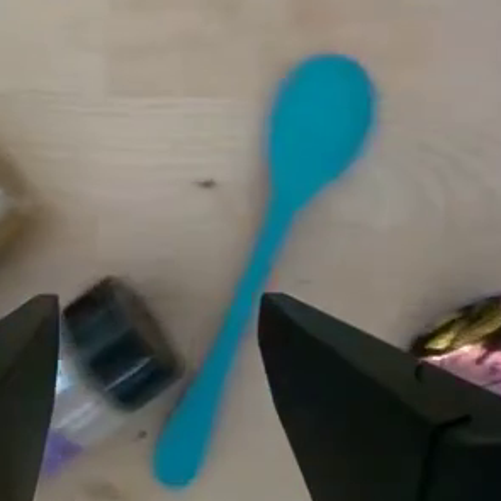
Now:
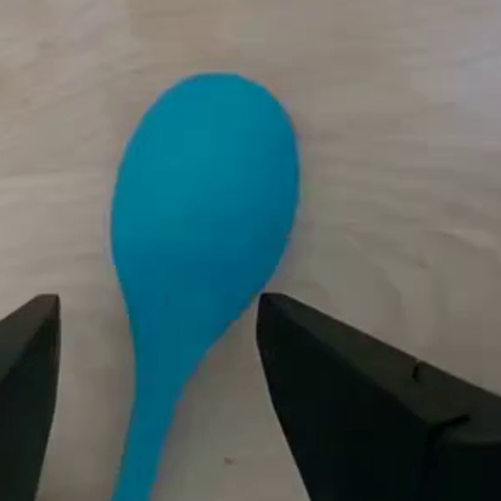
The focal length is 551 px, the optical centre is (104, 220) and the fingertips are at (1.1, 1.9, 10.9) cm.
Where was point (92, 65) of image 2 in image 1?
[258, 39]
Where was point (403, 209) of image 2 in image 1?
[431, 142]
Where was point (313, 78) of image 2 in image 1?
[391, 63]
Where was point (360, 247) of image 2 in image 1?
[403, 160]
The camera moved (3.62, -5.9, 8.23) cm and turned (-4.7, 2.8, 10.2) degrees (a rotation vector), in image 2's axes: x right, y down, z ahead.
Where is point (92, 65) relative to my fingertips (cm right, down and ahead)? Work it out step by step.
In image 1: (258, 39)
Lens distortion: small
Without the rotation = (258, 39) rotated by (4.7, -2.8, -10.2) degrees = (195, -33)
Parallax in x = 195 - 92 = 103 px
Pixels from centre = 195 - 104 = 91 px
Depth = (focal length * move right - pixels from centre * move ahead) / parallax = (551 * 3.62 - 91 * 8.23) / 103 = (1994.62 - 748.93) / 103 = 1245.69 / 103 = 12.1 cm
Right of the camera = (x - centre x) * depth / focal length = (92 - 104) * 12.1 / 551 = -0.3 cm
Down from the camera = (y - centre y) * depth / focal length = (65 - 220) * 12.1 / 551 = -3.4 cm
Offset = (right, down, depth) - fingertips = (-0.3, -3.4, 12.1) - (1.1, 1.9, 10.9) = (-1.4, -5.3, 1.2) cm
Would the fingertips close on that exact spot? no
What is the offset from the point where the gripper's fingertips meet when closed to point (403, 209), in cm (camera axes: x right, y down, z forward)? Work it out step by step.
In image 1: (431, 142)
Lens distortion: small
Without the rotation = (431, 142) rotated by (4.7, -2.8, -10.2) degrees = (379, 44)
Parallax in y = 44 - 209 = -165 px
Pixels from centre = 44 - 220 = -176 px
Depth = (focal length * move down - pixels from centre * move ahead) / parallax = (551 * (-5.9) - (-176) * 8.23) / (-165) = (-3250.9 - (-1448.48)) / (-165) = -1802.42 / (-165) = 10.9 cm
Right of the camera = (x - centre x) * depth / focal length = (403 - 104) * 10.9 / 551 = 5.9 cm
Down from the camera = (y - centre y) * depth / focal length = (209 - 220) * 10.9 / 551 = -0.2 cm
Offset = (right, down, depth) - fingertips = (5.9, -0.2, 10.9) - (1.1, 1.9, 10.9) = (4.8, -2.1, 0.0) cm
Would the fingertips close on that exact spot? no
